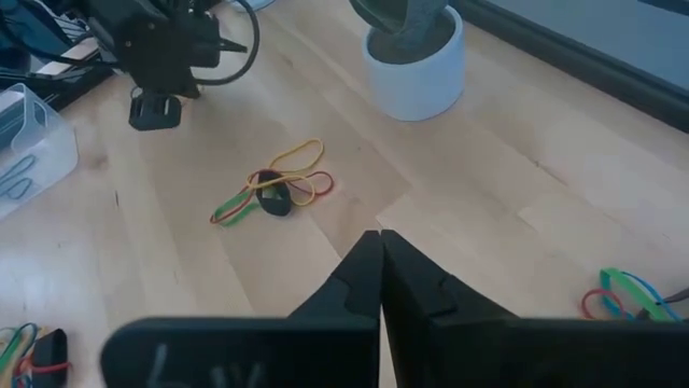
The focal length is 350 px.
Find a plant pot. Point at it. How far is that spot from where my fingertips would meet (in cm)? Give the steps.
Where the fingertips would meet: pixel (376, 251), depth ≈ 10.9 cm
Plant pot: pixel (417, 87), depth ≈ 33.2 cm
Ahead = object depth − fingertip depth = 33.2 − 10.9 = 22.3 cm
Right of the fingertips ≈ 6.1 cm
Down from the fingertips ≈ -11.7 cm
Distance = √(ahead² + right² + down²) = √(22.3² + 6.1² + (-11.7)²) = 25.9 cm
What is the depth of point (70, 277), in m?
0.403
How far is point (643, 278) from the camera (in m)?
0.245
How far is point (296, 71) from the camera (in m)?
0.469
